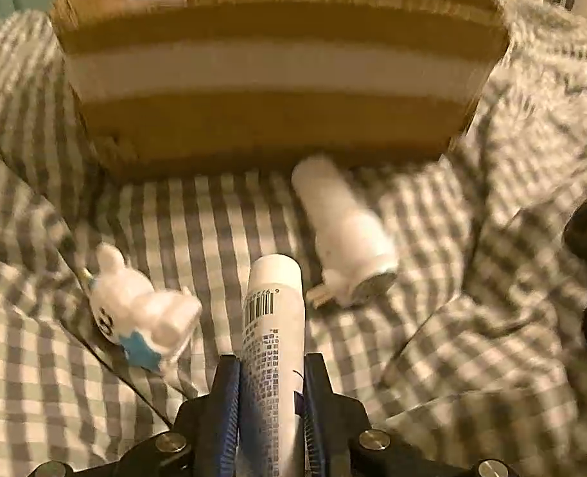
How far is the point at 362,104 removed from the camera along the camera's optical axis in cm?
23.8

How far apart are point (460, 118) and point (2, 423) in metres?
0.329

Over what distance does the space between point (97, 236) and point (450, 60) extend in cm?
25.3

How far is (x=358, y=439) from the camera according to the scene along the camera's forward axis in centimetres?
7.6

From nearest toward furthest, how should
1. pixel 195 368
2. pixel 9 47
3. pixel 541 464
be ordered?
pixel 541 464
pixel 195 368
pixel 9 47

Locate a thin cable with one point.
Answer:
(139, 391)

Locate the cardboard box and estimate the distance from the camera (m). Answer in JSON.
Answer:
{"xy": [277, 84], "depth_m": 0.212}

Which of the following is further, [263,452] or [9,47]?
[9,47]

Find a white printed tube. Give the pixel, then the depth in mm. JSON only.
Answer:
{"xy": [274, 341], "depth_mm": 112}

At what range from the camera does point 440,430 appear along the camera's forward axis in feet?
0.527

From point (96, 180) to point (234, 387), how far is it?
0.705ft

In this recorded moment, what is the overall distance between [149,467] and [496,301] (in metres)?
0.233

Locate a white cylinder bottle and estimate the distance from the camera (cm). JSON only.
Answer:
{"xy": [345, 232], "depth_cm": 22.5}

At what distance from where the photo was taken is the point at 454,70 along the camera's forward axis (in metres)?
0.224

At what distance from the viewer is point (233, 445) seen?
0.285 feet

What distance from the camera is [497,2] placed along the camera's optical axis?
208 millimetres

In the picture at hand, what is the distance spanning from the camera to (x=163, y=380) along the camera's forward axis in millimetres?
192

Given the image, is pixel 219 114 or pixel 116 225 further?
pixel 116 225

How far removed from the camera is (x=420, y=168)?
0.302 metres

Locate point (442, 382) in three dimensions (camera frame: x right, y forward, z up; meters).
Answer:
(0.081, 0.193, -0.076)

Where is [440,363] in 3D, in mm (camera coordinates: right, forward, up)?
(83, 202, -68)
